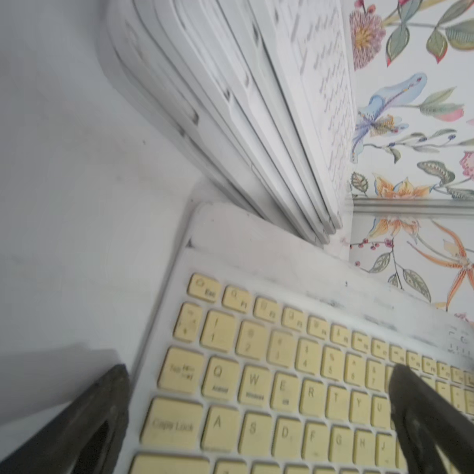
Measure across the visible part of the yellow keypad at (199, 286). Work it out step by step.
Real size ≈ 1.4 cm
Opposite edges: (189, 283), (219, 293)
Apparent size = √((219 - 189)² + (293 - 283)²) = 32 px
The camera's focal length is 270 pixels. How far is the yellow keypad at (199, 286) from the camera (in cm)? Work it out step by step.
Depth = focal length · real size / apparent size = 270 · 1.4 / 32 = 11.8 cm
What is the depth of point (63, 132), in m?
0.074
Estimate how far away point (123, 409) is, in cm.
9.0
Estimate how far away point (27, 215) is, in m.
0.068
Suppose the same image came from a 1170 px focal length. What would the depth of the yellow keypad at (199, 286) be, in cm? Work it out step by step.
Depth = focal length · real size / apparent size = 1170 · 1.4 / 32 = 51.2 cm
